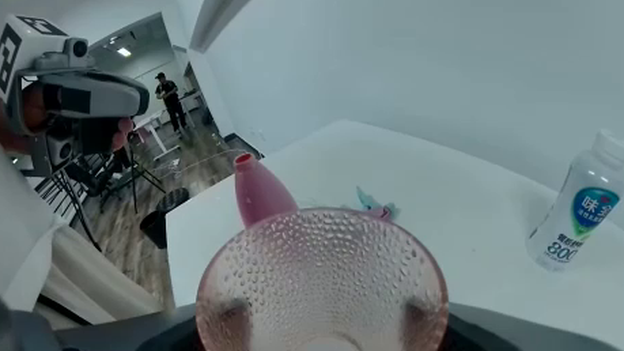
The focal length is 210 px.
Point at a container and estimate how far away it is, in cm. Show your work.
Pixel: (257, 191)
Opposite edges: (236, 194), (278, 178)
Span in the image = sqrt((278 - 236)**2 + (194 - 178)**2) = 45 px
Physical span ~ 5.8 cm
Depth = focal length * physical span / span in the image = 210 * 5.8 / 45 = 27.1 cm
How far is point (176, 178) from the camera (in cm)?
253.8
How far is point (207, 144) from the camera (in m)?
3.26
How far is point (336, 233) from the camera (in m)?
0.10
